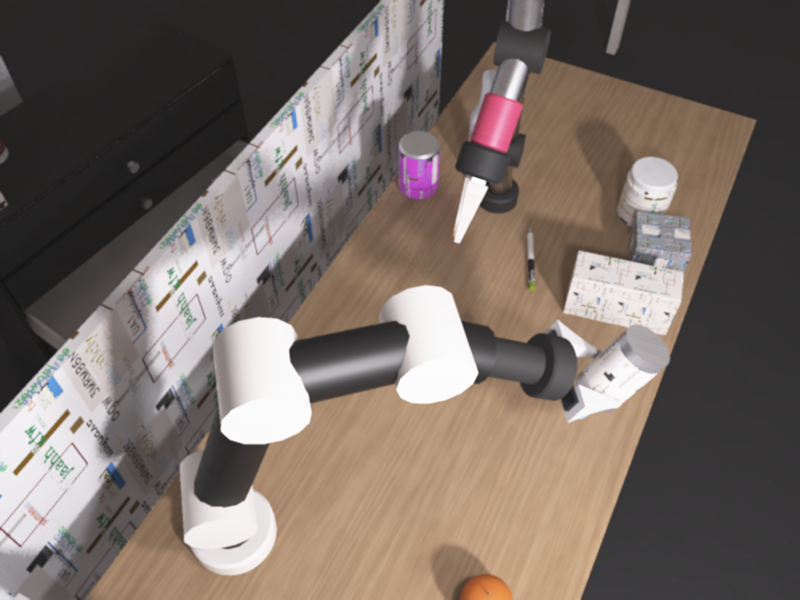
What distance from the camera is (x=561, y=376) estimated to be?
90.9 cm

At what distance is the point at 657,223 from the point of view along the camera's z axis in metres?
1.365

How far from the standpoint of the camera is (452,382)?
85.9cm

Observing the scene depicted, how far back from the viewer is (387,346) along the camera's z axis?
82.8 centimetres

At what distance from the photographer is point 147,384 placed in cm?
125.0

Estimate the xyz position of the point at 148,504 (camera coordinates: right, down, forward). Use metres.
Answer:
(-0.447, 0.363, 1.402)

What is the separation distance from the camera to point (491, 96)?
1.068 metres

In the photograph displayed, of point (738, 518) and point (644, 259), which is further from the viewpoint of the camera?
point (738, 518)

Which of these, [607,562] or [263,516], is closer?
[263,516]

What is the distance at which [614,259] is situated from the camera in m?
1.280

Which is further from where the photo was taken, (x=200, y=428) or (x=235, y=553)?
(x=200, y=428)

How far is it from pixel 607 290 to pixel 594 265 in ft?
0.153

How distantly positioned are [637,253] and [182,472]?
0.818 m

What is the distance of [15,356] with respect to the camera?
82.26 inches

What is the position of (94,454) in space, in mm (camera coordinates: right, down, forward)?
(-460, 233, 1188)

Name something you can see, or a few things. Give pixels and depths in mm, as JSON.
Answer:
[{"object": "pen", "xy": [531, 261], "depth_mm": 1388}, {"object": "can", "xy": [418, 164], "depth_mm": 1417}]

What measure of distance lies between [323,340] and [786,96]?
247.8cm

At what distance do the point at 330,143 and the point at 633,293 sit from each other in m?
0.647
